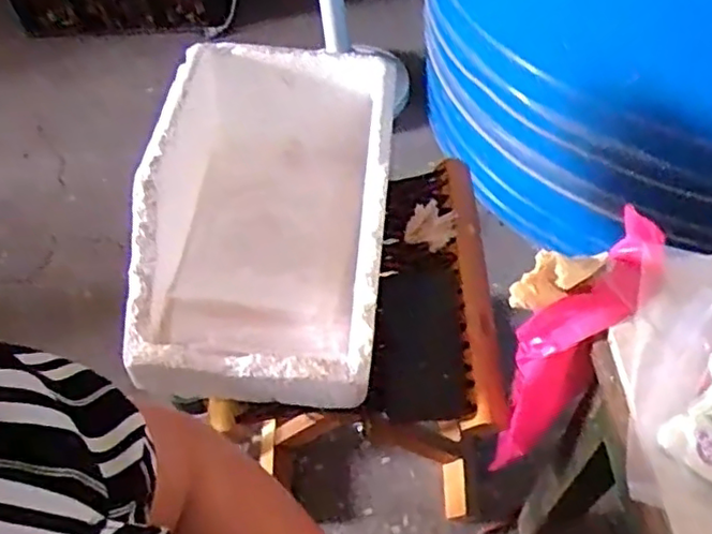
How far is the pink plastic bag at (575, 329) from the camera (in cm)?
57.8
